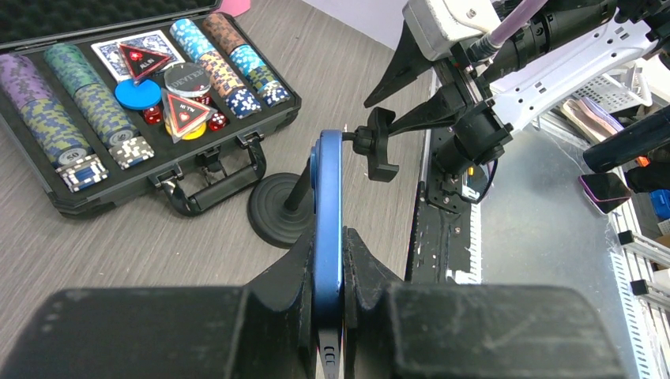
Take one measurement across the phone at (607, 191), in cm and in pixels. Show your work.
True span ≈ 8.7 cm
Edges: (593, 174), (618, 205)
Span in pixels = √((618 - 593)² + (205 - 174)²) = 40 px
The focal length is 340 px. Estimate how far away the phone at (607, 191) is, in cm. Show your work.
Depth = focal length · true span / span in pixels = 340 · 8.7 / 40 = 73.9 cm
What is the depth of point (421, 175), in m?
0.62
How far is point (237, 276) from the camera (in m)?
0.42
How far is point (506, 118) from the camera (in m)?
0.50
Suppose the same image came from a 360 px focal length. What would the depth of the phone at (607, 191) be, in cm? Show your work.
Depth = focal length · true span / span in pixels = 360 · 8.7 / 40 = 78.3 cm
